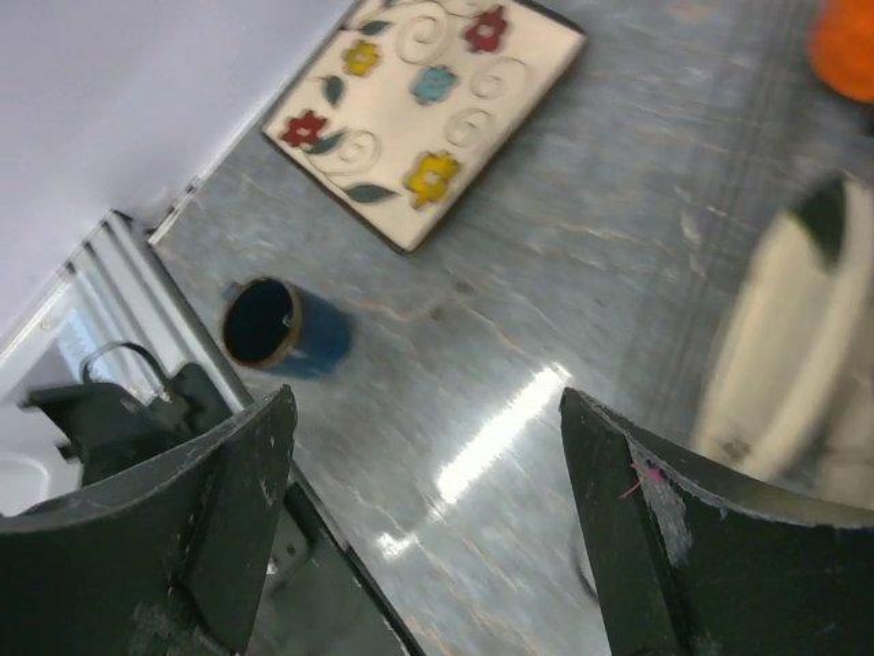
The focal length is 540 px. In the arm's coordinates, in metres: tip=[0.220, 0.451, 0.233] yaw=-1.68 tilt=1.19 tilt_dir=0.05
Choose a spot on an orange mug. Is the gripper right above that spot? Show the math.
Orange mug: pixel (841, 44)
Going straight down, the gripper lands at: (553, 450)
Error right in the picture ≈ 0.178 m
Error up in the picture ≈ 0.205 m
Picture right, in the arm's axes = (cos(yaw), sin(yaw)) = (cos(-1.68), sin(-1.68)) = (-0.109, -0.994)
Picture up, in the arm's axes = (-sin(yaw), cos(yaw)) = (0.994, -0.109)
Move = error right * picture right + error up * picture up = 0.178 * (-0.109, -0.994) + 0.205 * (0.994, -0.109) = (0.184, -0.199) m
Target = tip + move = (0.220, 0.451) + (0.184, -0.199) = (0.404, 0.252) m
Distance to move = sqrt(0.184^2 + (-0.199)^2) = 0.271 m
Lined up (within 0.02 m)? 0.271 >= 0.02, so no
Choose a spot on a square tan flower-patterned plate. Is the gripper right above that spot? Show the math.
Square tan flower-patterned plate: pixel (417, 89)
Going straight down, the gripper lands at: (553, 450)
Error right in the picture ≈ -0.087 m
Error up in the picture ≈ 0.288 m
Picture right, in the arm's axes = (cos(yaw), sin(yaw)) = (cos(-1.68), sin(-1.68)) = (-0.109, -0.994)
Picture up, in the arm's axes = (-sin(yaw), cos(yaw)) = (0.994, -0.109)
Move = error right * picture right + error up * picture up = -0.087 * (-0.109, -0.994) + 0.288 * (0.994, -0.109) = (0.296, 0.055) m
Target = tip + move = (0.220, 0.451) + (0.296, 0.055) = (0.516, 0.506) m
Distance to move = sqrt(0.296^2 + 0.055^2) = 0.301 m
Lined up (within 0.02 m)? 0.301 >= 0.02, so no
